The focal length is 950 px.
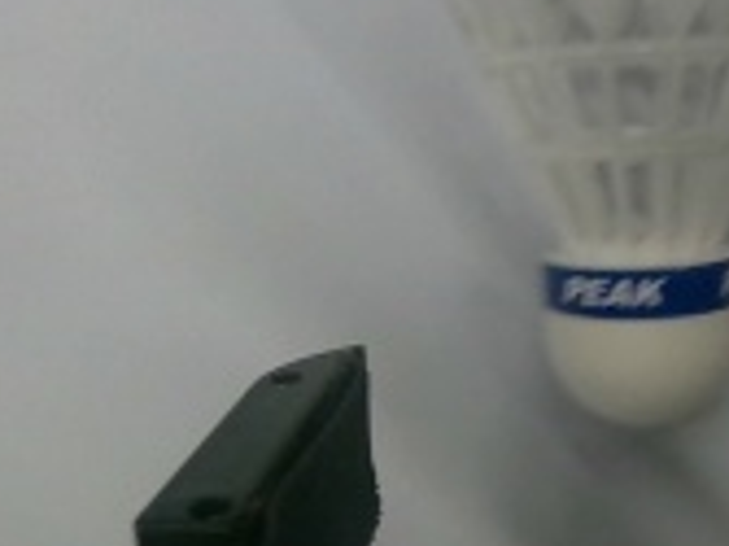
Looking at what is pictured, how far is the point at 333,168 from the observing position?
14.0 cm

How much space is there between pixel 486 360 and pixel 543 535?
0.026m

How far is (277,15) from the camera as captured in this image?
143 mm

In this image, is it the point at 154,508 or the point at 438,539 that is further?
the point at 438,539

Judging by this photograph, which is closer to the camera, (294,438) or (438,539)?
(294,438)

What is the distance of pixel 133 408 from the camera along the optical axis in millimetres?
142

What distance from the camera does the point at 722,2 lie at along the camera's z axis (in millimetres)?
92

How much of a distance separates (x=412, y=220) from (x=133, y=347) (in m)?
0.043

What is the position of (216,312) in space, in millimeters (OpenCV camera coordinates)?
(-20, 6, 141)

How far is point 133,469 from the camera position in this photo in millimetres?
141

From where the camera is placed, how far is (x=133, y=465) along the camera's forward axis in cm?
14.1

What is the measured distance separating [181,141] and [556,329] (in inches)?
2.42

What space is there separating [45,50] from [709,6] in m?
0.095

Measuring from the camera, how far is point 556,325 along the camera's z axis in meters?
0.115

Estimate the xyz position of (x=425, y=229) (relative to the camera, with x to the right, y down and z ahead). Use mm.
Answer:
(9, -6, 137)

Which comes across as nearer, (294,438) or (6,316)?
(294,438)

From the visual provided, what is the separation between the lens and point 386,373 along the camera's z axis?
136 millimetres

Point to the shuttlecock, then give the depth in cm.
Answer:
[630,107], 10.0 cm
